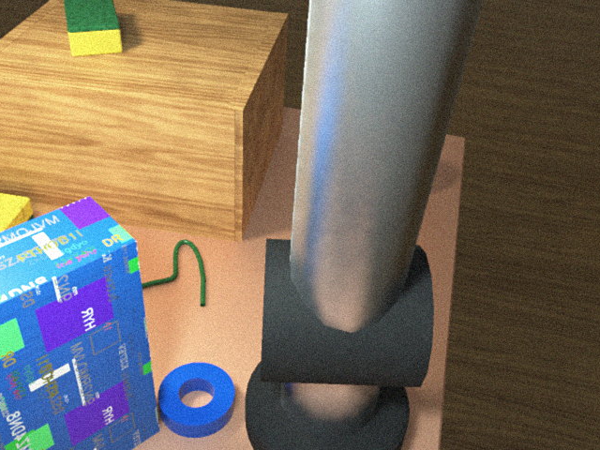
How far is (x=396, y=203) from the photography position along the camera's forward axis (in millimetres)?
375

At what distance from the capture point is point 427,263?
48.1cm

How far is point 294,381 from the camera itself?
48.4cm

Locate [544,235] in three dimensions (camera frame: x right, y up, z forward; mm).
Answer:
(839, -37, 2295)

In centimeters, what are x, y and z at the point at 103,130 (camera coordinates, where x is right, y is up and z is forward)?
(-21.2, 10.2, 71.3)

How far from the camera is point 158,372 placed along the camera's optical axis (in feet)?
2.062

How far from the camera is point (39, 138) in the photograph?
73.3 centimetres

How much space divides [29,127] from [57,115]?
4.1cm

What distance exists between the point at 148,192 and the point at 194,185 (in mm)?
59

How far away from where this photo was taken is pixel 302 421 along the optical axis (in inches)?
21.40

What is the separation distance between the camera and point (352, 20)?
0.986ft

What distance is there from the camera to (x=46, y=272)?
0.411 metres

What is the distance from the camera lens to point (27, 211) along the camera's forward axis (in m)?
0.773

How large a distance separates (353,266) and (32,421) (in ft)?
0.827

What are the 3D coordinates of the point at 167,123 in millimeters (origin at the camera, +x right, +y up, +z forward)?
(-139, 107, 693)

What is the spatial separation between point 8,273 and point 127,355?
12.2 centimetres
